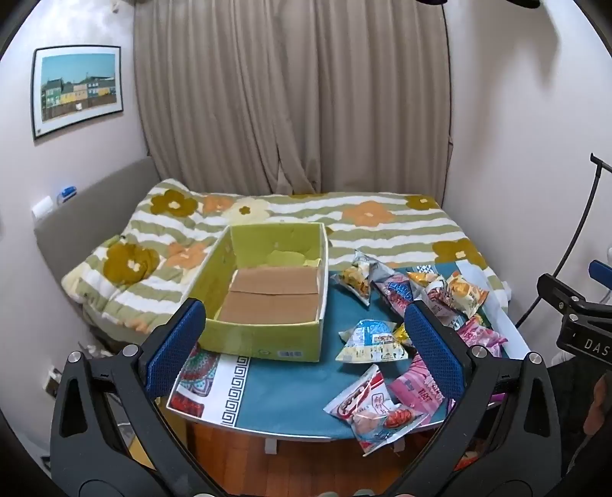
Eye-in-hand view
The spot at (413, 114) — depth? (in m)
1.31 meters
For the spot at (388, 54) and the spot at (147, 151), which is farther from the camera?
the spot at (147, 151)
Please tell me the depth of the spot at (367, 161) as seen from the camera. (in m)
1.49 meters
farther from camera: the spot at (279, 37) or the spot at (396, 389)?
the spot at (279, 37)
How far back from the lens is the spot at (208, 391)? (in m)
0.36 meters
